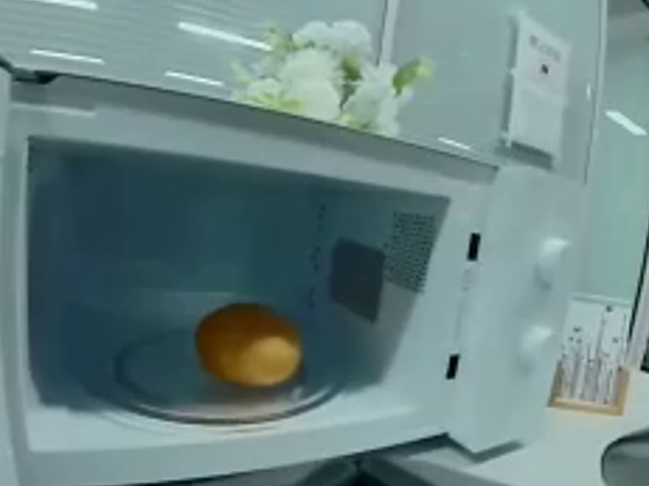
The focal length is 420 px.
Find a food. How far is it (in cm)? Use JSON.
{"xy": [251, 349], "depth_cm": 30.5}
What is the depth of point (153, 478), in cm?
23.6
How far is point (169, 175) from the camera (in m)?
0.454
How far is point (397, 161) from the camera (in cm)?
28.7
